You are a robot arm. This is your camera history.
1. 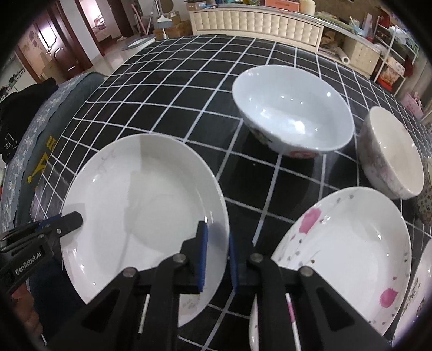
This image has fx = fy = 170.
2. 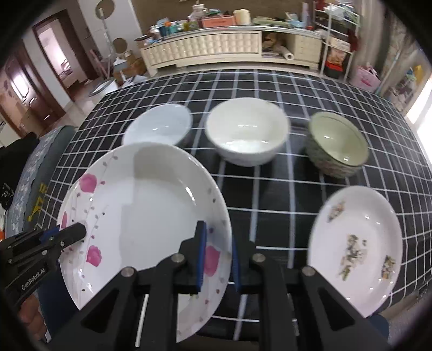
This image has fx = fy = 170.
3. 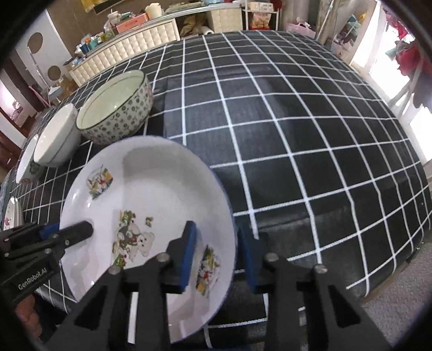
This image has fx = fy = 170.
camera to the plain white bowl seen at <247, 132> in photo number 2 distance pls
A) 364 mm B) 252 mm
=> B)
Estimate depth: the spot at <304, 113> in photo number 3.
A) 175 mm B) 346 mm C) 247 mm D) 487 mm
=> A)
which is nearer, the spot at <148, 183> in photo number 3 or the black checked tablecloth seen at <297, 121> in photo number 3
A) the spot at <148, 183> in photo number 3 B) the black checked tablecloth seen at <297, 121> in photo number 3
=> A)
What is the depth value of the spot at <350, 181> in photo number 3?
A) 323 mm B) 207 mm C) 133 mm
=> C)
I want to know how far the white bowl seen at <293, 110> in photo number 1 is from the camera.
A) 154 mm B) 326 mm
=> A)
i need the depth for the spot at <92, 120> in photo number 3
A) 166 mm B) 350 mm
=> A)
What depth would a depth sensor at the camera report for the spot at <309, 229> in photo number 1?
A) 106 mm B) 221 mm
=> A)
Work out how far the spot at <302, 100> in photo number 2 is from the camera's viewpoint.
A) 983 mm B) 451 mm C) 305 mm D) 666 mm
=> C)
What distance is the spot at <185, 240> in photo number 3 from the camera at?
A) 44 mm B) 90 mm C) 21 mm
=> B)
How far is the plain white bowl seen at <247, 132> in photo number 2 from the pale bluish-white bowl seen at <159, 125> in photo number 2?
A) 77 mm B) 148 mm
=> B)
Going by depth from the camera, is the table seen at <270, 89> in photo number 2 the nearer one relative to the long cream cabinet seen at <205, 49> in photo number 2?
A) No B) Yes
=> B)
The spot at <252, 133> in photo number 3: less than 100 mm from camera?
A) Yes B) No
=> B)
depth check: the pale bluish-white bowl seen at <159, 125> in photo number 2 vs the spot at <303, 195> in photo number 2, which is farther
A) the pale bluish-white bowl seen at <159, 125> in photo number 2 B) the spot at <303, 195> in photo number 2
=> A)
